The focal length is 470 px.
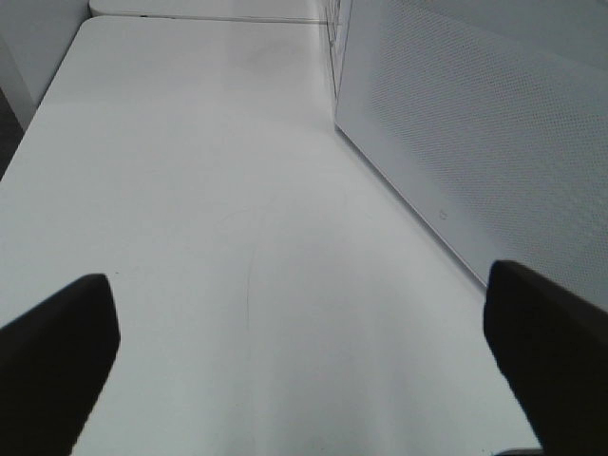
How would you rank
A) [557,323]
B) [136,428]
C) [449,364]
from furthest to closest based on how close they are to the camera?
1. [449,364]
2. [136,428]
3. [557,323]

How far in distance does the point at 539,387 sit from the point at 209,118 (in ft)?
1.620

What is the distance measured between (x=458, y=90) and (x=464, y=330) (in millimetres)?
191

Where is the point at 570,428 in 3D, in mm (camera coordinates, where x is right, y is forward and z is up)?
(52, 92, -43)

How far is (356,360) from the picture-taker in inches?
14.37

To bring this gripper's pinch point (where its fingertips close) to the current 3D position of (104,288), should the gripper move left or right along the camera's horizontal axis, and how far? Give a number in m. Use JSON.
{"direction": "left", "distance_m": 0.048}

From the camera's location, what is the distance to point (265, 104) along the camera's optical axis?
22.33 inches

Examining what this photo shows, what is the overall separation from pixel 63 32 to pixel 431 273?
21.54 inches

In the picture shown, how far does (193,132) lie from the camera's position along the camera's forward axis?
0.530m

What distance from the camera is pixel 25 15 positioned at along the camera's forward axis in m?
0.522

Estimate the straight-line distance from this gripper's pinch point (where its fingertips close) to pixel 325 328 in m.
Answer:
0.269

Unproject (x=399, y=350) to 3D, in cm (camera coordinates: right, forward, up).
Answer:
(7.7, 37.2, -11.3)

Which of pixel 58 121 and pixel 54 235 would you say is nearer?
pixel 54 235

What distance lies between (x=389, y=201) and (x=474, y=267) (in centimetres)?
10.5

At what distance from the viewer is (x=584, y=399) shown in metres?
0.087

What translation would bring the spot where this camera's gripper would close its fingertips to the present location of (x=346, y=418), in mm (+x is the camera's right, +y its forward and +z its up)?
(31, 216, -119)

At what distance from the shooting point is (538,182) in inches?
12.50

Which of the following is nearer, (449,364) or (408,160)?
(449,364)

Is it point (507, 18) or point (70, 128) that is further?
point (70, 128)

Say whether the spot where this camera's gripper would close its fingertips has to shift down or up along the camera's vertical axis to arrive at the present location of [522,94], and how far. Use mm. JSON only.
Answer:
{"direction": "up", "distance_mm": 104}

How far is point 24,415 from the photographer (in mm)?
82

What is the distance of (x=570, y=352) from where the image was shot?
0.298 feet

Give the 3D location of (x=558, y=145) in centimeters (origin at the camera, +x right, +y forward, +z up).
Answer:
(15.9, 29.5, 3.8)

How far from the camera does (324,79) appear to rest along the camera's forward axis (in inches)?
23.89

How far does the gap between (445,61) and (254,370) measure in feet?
0.896

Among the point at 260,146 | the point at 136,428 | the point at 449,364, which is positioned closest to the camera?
the point at 136,428

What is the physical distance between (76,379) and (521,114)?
0.986ft
